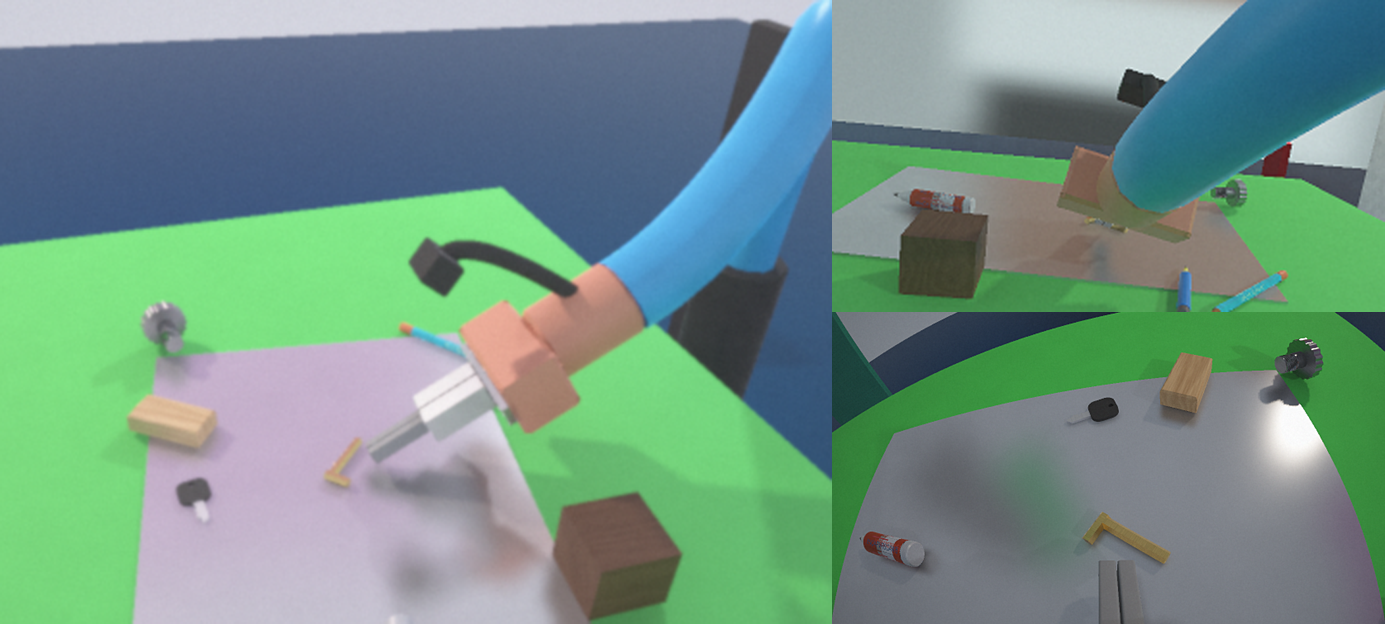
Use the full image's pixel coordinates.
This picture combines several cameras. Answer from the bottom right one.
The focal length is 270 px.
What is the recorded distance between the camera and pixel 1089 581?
141 mm

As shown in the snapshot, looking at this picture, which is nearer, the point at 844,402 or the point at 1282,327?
the point at 1282,327

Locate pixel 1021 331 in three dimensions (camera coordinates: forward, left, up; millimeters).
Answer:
(2277, 812, 1290)

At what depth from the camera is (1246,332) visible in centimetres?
26.5

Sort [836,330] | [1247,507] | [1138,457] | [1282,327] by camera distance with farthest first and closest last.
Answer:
[836,330]
[1282,327]
[1138,457]
[1247,507]

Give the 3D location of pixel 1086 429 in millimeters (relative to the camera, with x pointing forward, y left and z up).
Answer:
(207, 17, 29)

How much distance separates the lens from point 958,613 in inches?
5.36

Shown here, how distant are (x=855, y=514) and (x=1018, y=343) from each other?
0.965 ft

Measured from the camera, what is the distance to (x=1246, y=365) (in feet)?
0.754

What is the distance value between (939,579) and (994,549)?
1.88 inches

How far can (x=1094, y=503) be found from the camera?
0.169 metres

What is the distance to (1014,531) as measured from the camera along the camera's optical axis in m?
0.166

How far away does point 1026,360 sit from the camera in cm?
29.3

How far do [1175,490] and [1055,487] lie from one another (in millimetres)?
79

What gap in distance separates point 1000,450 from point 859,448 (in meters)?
0.276

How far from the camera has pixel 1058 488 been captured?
179 millimetres

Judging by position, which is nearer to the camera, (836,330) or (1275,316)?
(1275,316)
